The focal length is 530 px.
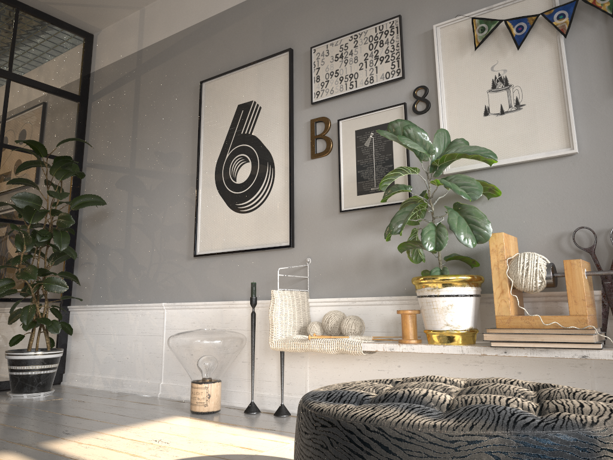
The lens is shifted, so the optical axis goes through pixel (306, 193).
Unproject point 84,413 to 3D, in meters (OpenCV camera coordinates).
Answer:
(-1.21, 1.19, 2.88)

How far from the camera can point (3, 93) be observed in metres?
4.08

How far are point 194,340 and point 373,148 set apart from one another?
138 cm

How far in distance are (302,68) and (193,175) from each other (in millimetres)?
1081

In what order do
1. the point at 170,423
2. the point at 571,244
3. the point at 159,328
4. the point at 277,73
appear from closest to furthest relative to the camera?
1. the point at 571,244
2. the point at 170,423
3. the point at 277,73
4. the point at 159,328

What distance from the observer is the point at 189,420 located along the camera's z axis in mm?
2664

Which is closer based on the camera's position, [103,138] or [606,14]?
[606,14]

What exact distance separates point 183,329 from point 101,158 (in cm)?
174

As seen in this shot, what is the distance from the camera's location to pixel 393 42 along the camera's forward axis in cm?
285

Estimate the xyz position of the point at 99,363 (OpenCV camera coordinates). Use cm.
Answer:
(-153, 126, 391)

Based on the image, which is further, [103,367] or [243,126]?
[103,367]

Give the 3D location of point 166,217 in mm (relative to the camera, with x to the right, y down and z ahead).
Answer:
(-994, 165, 3752)

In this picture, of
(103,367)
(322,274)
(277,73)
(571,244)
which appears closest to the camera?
(571,244)

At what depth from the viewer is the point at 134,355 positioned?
3696mm

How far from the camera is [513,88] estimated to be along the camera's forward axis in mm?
2416

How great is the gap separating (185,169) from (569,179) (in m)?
2.46

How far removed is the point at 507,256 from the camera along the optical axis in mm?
2105

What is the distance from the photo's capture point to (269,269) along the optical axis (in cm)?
311

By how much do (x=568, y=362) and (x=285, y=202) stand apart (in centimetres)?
165

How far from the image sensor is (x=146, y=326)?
3670 mm

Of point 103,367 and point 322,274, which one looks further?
point 103,367

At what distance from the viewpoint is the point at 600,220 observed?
2135 mm

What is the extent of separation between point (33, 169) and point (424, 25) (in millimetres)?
3191
